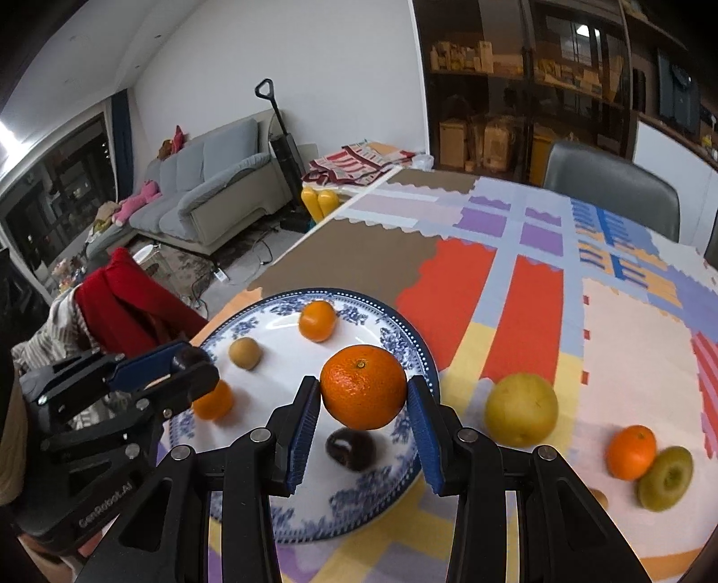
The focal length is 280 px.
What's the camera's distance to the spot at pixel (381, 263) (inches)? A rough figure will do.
The depth is 12 inches.

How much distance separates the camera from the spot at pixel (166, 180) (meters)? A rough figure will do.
It's 2.40 meters away.

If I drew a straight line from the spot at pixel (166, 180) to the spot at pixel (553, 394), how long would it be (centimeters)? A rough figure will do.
I'd say 370 centimeters.

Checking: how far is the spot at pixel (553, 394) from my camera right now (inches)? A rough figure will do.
Around 5 inches.

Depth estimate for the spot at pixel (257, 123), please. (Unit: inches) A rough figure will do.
63 inches, roughly.

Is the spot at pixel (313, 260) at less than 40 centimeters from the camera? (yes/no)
Yes.

